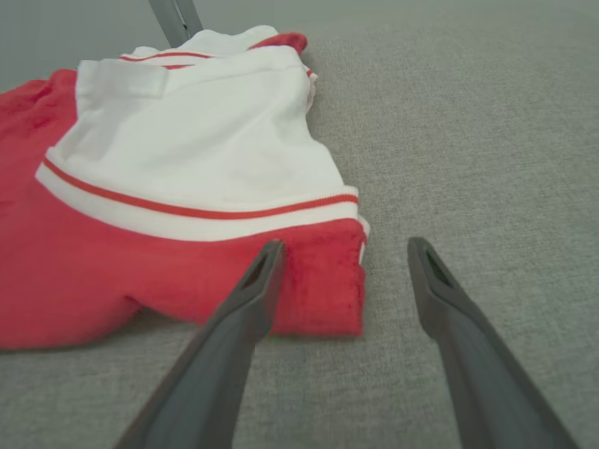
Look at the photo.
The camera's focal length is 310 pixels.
What's the straight distance from the spot at pixel (226, 172) over to the spot at pixel (597, 258), in centimeters?
15.8
I'd like to know the distance between the spot at pixel (132, 335) and the spot at pixel (30, 433). Report lengths in centimeters.
4.5
Depth estimate for the spot at pixel (444, 74), please. Report lengths in centimeters.
19.7
